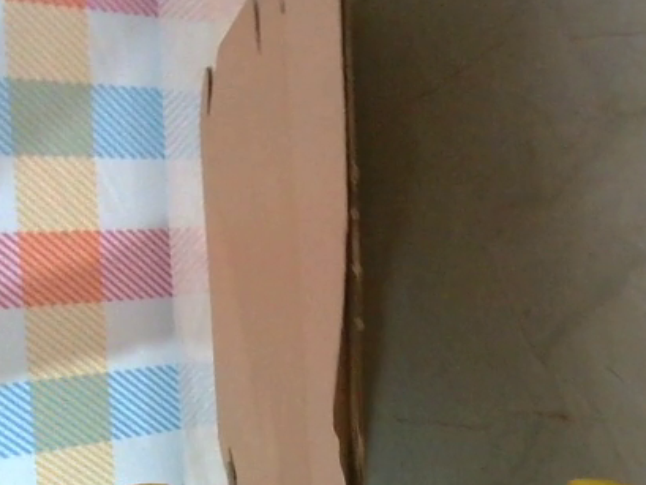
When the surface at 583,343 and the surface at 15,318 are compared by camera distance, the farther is the surface at 15,318.
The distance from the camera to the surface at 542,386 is 0.173 m.
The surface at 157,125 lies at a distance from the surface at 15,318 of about 0.285 m.
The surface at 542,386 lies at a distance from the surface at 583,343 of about 0.021 m.
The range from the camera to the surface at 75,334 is 0.757 m.
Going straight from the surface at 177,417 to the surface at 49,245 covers 0.266 m.
